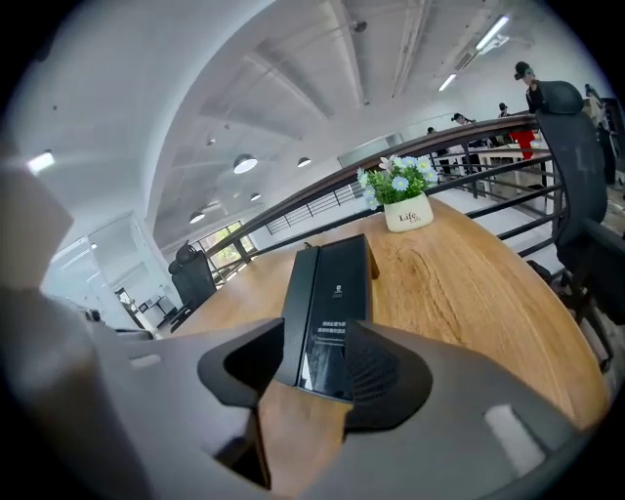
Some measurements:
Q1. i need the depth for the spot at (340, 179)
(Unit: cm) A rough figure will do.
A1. 63

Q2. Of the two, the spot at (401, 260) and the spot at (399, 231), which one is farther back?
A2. spot at (399, 231)

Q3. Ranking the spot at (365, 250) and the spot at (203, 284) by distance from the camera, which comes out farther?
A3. spot at (203, 284)

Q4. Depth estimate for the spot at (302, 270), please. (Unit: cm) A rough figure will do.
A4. 22

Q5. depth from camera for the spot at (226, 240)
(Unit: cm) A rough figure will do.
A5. 112

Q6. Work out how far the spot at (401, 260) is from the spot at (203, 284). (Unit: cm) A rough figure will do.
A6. 162

